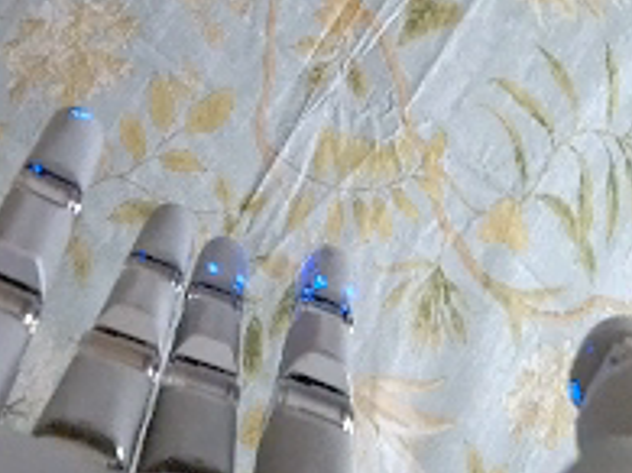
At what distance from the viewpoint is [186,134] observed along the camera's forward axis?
0.507 m

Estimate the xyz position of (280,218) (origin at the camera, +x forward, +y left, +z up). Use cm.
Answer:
(52.2, 2.8, 1.0)

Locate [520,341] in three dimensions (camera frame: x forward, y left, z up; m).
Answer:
(0.575, -0.157, -0.078)

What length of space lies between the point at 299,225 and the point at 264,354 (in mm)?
91

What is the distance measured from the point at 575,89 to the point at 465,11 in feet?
0.358

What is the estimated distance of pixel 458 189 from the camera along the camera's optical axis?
22.45 inches

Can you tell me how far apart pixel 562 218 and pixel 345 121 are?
0.632 feet

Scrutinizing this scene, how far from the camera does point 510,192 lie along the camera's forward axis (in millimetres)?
585

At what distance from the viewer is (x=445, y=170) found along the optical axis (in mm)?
569

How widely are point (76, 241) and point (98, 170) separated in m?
0.048

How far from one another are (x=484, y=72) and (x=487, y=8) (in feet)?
0.156

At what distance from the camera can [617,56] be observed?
628 millimetres

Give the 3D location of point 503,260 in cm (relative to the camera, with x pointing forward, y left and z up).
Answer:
(57.7, -14.3, -2.0)

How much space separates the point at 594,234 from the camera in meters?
0.606

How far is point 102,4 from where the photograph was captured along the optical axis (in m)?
0.499

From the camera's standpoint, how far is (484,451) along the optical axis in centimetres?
55.6

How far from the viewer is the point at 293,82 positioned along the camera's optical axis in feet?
1.762

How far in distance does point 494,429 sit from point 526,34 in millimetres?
289
